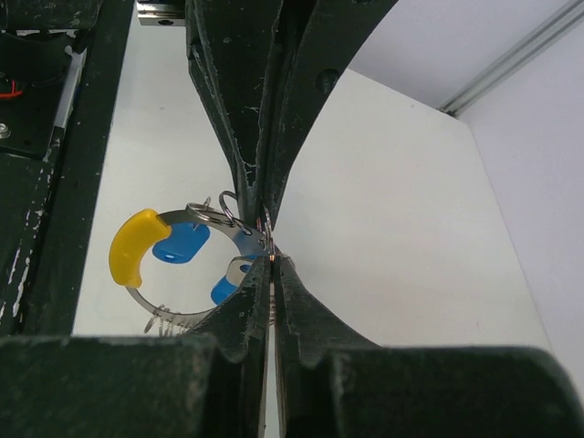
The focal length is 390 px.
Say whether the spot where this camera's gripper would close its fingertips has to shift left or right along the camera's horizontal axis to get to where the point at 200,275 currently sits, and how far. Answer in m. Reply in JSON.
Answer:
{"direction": "left", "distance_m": 0.082}

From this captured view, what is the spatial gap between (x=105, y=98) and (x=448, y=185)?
566 mm

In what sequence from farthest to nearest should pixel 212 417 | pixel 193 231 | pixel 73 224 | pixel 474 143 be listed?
pixel 474 143 > pixel 73 224 > pixel 193 231 > pixel 212 417

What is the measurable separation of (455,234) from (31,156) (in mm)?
596

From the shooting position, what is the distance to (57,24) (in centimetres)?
29.7

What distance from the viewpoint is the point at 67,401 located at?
0.098ft

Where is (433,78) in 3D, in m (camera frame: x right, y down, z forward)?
(0.298, -0.296, 0.837)

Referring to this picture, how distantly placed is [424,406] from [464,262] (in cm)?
65.7

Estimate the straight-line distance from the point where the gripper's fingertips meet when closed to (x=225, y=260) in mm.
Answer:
262

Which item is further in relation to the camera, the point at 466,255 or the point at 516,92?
the point at 516,92

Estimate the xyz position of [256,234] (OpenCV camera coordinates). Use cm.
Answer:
(-1.5, 0.7, 16.2)

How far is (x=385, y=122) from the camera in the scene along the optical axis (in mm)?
691

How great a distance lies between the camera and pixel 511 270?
2.273 feet

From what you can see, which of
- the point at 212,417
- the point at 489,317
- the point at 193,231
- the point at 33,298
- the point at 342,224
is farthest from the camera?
the point at 489,317

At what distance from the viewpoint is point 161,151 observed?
420 millimetres

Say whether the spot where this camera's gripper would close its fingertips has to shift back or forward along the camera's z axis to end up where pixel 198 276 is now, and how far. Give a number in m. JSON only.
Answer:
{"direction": "forward", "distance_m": 0.230}

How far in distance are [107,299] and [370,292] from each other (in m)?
0.30

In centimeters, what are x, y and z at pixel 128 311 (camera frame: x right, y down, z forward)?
(-14.1, 8.0, 33.0)

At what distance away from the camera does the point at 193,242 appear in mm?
199

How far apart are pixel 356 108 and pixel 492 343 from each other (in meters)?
0.42

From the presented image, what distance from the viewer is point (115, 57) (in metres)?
0.45

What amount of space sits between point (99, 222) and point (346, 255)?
288 mm

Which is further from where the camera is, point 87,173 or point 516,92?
point 516,92

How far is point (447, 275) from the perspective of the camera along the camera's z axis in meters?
0.59

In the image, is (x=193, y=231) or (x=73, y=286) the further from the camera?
(x=73, y=286)

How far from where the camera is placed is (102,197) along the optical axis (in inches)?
14.36

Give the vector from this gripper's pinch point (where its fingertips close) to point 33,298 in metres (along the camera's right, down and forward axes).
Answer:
(-0.197, 0.046, 0.152)
